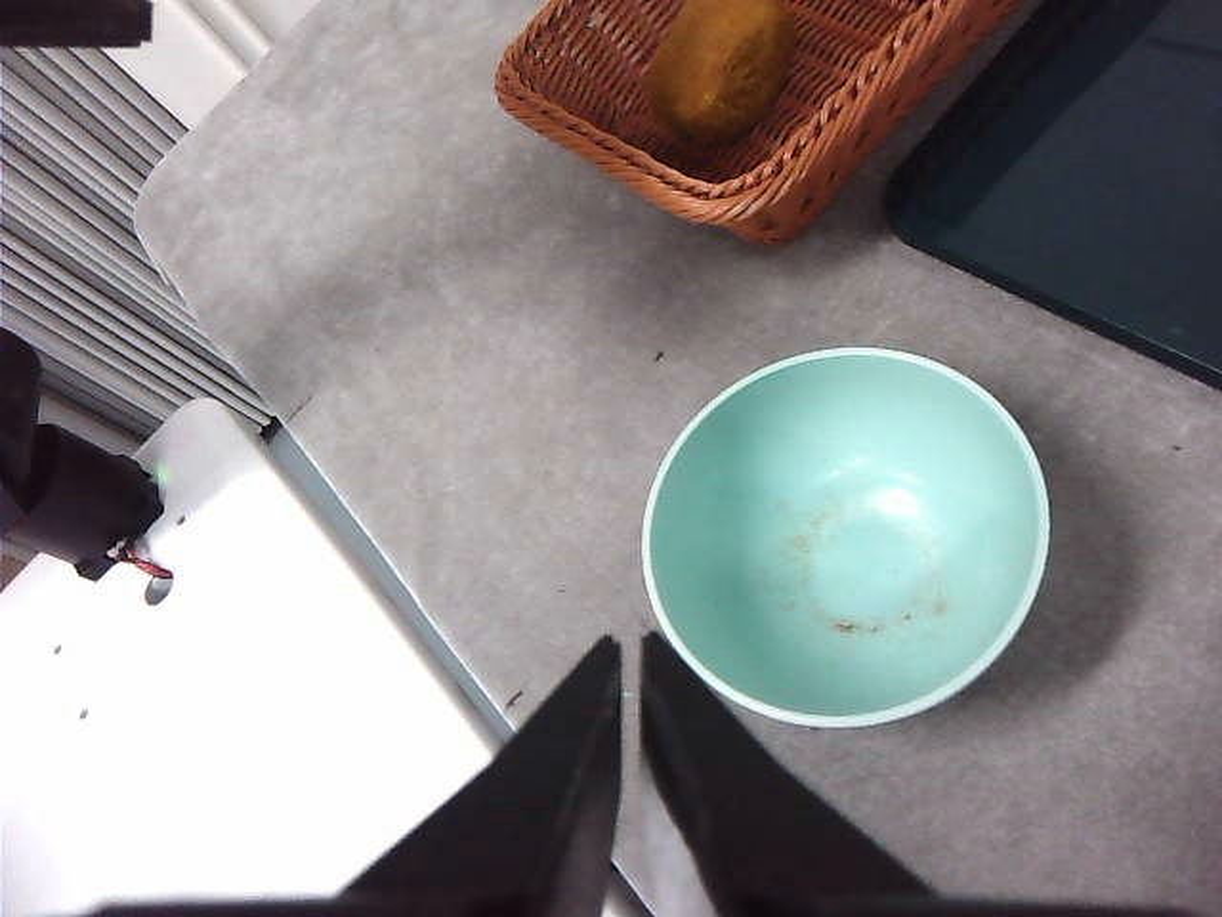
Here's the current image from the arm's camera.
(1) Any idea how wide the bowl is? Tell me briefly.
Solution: About 11.7 centimetres across.
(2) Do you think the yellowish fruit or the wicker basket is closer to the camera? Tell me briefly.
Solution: The wicker basket is closer to the camera.
